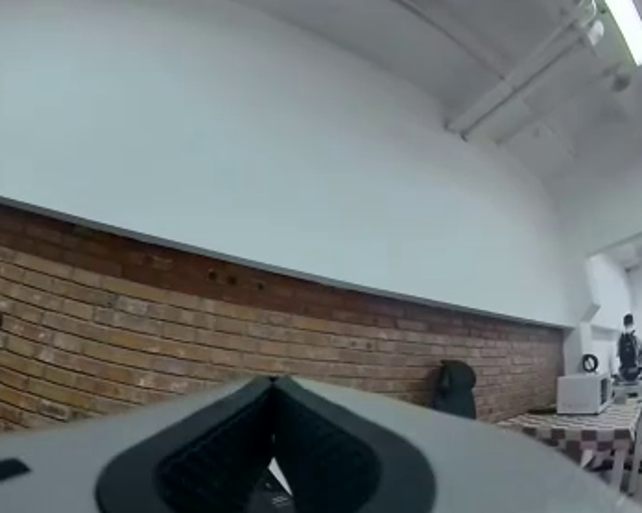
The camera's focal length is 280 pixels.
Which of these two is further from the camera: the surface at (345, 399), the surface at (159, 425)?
surface at (345, 399)

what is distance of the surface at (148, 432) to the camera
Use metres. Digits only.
0.059

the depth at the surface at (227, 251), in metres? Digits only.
0.910

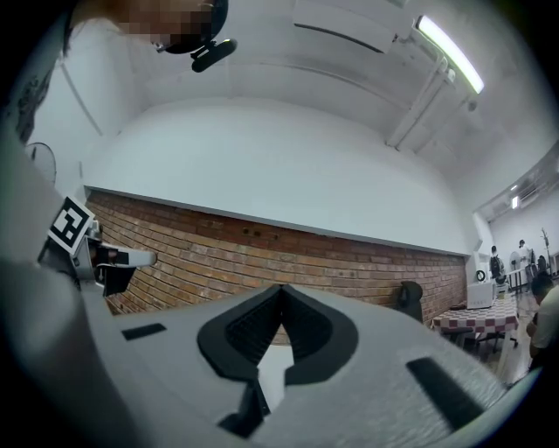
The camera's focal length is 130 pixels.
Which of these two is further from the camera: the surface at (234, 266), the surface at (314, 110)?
surface at (314, 110)

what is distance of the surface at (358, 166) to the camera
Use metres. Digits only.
1.006

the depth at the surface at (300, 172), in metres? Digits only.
0.880

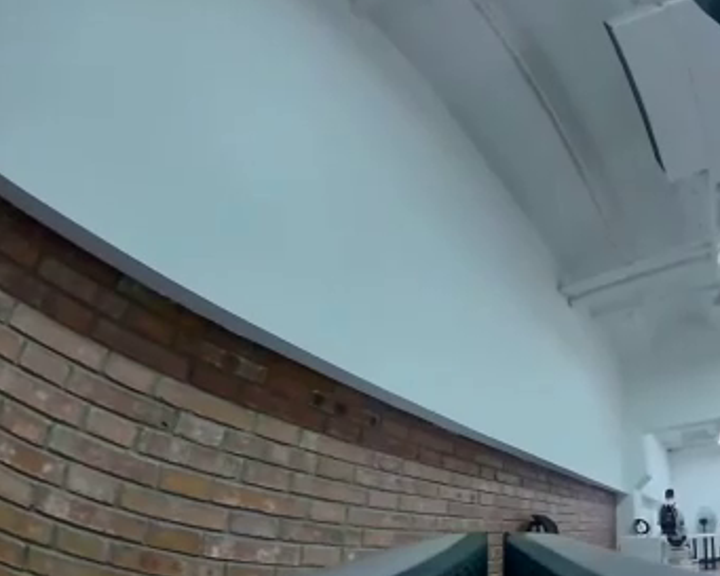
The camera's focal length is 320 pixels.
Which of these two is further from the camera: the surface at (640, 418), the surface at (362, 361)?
surface at (640, 418)

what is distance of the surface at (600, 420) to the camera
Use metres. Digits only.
1.813

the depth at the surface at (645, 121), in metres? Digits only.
1.147

